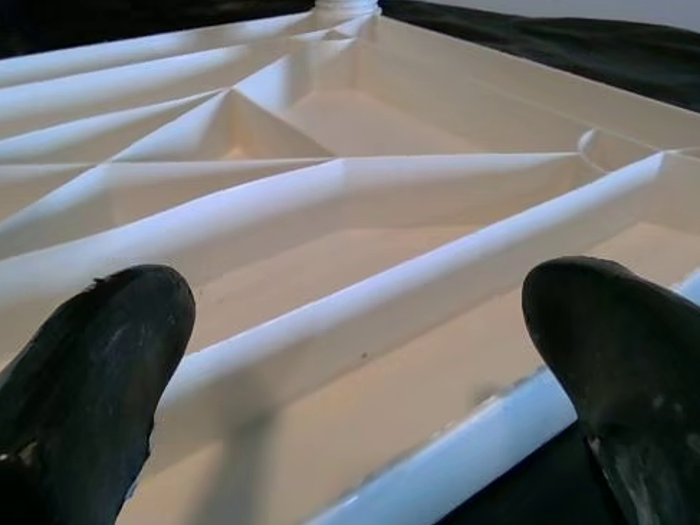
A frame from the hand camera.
> If you measured straight from the point at (579, 354) to the point at (403, 137) with a ruler, what would you get?
roughly 22.6 centimeters
> distance from camera to the point at (579, 354)?
roughly 9.1 centimeters
> Give me the depth of the point at (199, 125).
roughly 25.6 centimeters
> closest to cam between the point at (650, 504) and the point at (246, 157)?
the point at (650, 504)
> How far apart are the point at (199, 125) and the point at (246, 157) in real space, point to point?
roughly 2.8 centimeters
